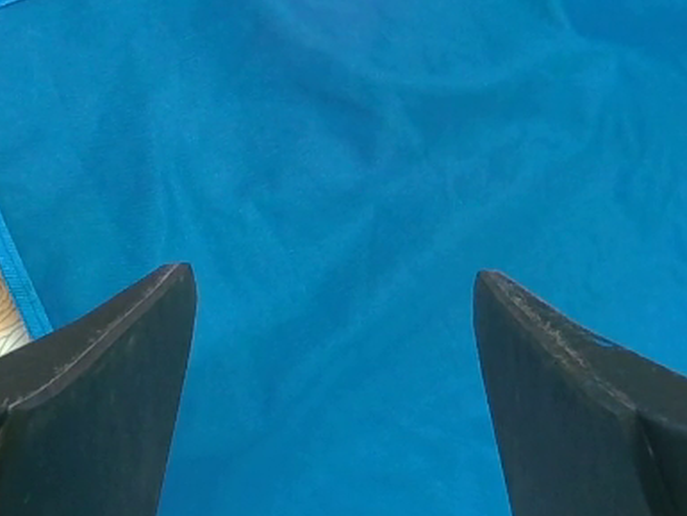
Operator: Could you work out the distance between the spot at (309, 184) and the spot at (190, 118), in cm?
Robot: Roughly 5.9 centimeters.
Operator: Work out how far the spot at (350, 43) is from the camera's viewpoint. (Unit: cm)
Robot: Roughly 31.5 centimeters.
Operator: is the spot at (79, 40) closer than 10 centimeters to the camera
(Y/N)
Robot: N.
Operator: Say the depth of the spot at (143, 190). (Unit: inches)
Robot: Roughly 11.2 inches.
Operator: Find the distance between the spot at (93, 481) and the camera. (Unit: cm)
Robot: Roughly 9.4 centimeters.
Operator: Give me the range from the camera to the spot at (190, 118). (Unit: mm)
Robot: Roughly 291 millimeters.
